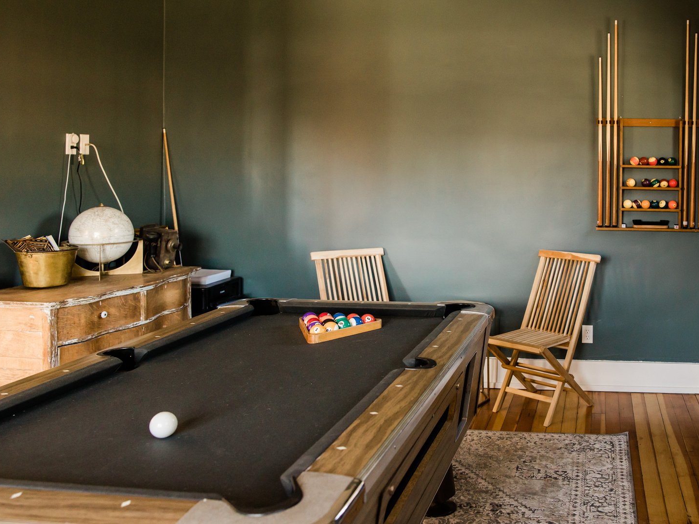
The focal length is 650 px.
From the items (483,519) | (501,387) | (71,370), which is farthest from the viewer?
(501,387)

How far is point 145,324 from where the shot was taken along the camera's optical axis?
126 inches

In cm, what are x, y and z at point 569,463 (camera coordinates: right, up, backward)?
(101, -92, -299)

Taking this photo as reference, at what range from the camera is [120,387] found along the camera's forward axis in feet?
5.55

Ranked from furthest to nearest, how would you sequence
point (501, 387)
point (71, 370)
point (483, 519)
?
point (501, 387), point (483, 519), point (71, 370)

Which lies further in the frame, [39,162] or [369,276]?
[369,276]

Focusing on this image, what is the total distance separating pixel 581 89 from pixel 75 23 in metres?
2.93

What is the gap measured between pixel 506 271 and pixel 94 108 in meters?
2.64

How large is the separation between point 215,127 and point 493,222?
1943 millimetres

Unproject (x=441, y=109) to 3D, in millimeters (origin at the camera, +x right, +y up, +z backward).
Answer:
(581, 956, -4102)

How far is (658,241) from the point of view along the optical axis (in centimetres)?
394

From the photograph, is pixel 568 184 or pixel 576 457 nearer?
pixel 576 457

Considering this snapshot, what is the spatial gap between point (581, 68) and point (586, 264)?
118cm

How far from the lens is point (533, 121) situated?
401cm

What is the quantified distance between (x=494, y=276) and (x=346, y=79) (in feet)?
5.16

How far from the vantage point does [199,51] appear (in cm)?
437

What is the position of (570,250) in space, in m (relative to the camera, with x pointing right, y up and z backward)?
(1.36, 0.07, -4.03)

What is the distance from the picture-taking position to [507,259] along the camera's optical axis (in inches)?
162

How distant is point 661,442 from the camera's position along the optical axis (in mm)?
3234

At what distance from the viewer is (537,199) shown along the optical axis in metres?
4.04

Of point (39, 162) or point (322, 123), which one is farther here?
point (322, 123)

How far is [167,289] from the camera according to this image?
11.2 feet

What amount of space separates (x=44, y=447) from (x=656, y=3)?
3.99 m
